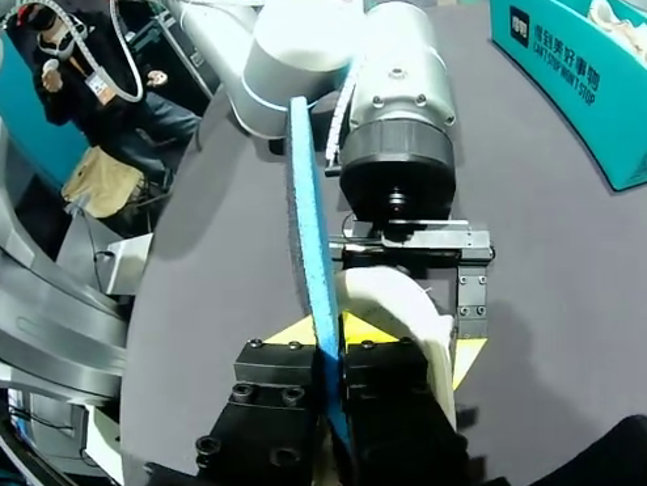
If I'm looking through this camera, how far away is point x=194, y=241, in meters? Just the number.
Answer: 0.342
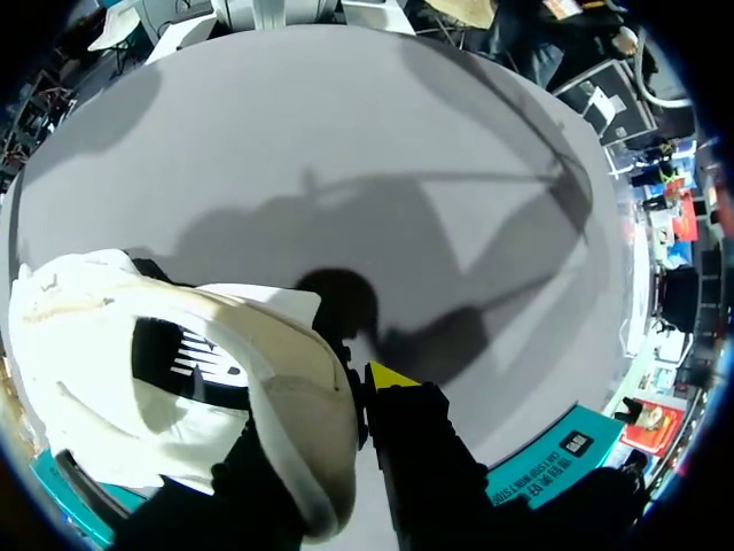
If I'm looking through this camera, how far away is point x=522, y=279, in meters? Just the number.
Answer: 0.224
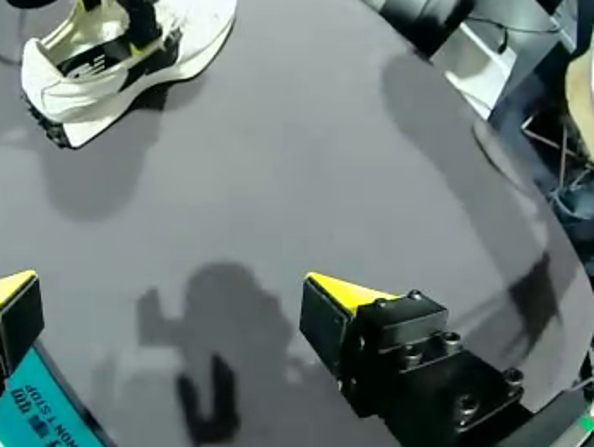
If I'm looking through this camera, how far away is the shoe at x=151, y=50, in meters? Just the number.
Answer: 0.297
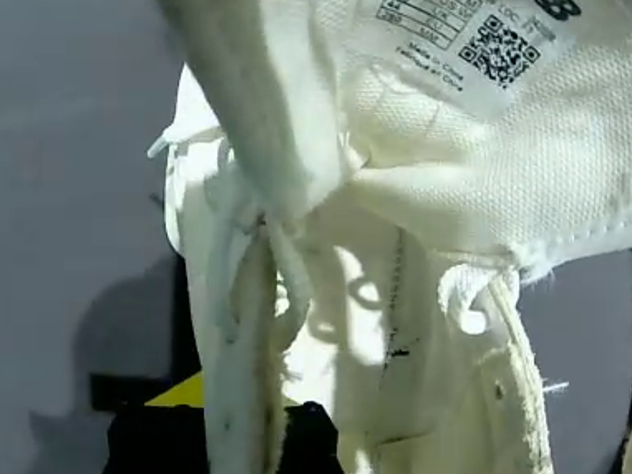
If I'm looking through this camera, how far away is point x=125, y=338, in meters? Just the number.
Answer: 0.129
